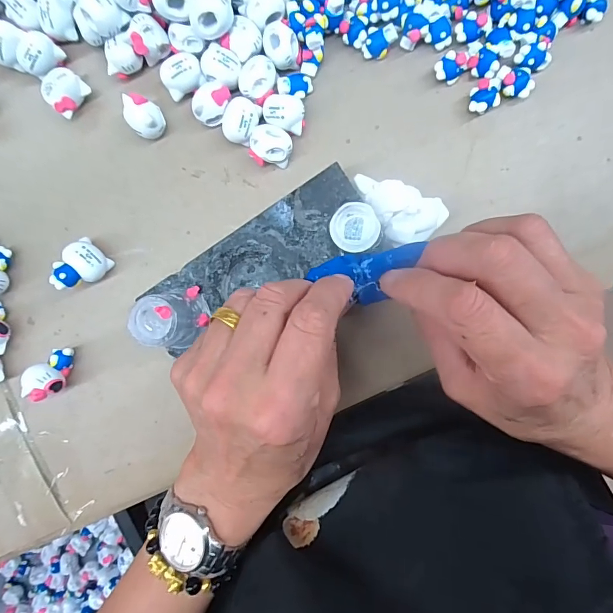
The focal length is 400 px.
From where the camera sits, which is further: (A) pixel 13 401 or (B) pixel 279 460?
(A) pixel 13 401

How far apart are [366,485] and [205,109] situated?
241mm

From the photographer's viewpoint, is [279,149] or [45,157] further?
[45,157]

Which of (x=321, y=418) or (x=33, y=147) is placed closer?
(x=321, y=418)

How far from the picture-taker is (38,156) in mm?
267

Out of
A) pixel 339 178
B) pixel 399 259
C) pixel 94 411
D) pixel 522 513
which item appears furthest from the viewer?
pixel 94 411

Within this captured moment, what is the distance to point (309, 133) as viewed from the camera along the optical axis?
258 millimetres

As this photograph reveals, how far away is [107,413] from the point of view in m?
0.264

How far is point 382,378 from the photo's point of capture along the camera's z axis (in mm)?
260

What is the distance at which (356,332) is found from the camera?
0.250 metres

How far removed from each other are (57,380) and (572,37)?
14.91 inches

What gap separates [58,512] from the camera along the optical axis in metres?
0.269

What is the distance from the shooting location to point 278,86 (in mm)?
249

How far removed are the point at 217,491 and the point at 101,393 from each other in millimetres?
113

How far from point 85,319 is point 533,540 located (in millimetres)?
270

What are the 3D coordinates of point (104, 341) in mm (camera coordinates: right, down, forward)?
(-132, 23, 262)

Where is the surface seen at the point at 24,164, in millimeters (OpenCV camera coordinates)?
(-188, -95, 267)

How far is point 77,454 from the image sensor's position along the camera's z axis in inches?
10.55

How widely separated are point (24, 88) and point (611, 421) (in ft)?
1.333

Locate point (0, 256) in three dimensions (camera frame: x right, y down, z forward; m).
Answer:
(-0.196, -0.032, 0.257)

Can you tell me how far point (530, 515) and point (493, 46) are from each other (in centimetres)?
24.9

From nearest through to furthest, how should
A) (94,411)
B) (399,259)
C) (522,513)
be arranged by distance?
1. (522,513)
2. (399,259)
3. (94,411)

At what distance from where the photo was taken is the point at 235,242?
0.788 ft
